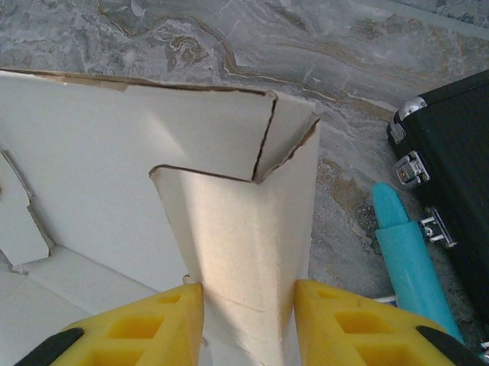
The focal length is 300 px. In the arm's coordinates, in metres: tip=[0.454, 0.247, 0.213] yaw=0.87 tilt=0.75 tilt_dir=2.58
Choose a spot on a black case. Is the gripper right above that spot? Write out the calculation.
Black case: at (442, 125)
Where the gripper would land: (248, 296)
Gap right in the picture ≈ 0.134 m
Gap up in the picture ≈ 0.111 m
Picture right, in the arm's axes = (cos(yaw), sin(yaw)) = (cos(0.87), sin(0.87)) = (0.645, 0.764)
Picture up, in the arm's axes = (-sin(yaw), cos(yaw)) = (-0.764, 0.645)
Move = gap right · picture right + gap up · picture up = 0.134 · (0.645, 0.764) + 0.111 · (-0.764, 0.645) = (0.002, 0.174) m
Target = tip + move = (0.454, 0.247) + (0.002, 0.174) = (0.456, 0.421) m
Length of the move = √(0.002² + 0.174²) = 0.174 m
Lined up (within 0.02 m)? 0.174 ≥ 0.02, so no
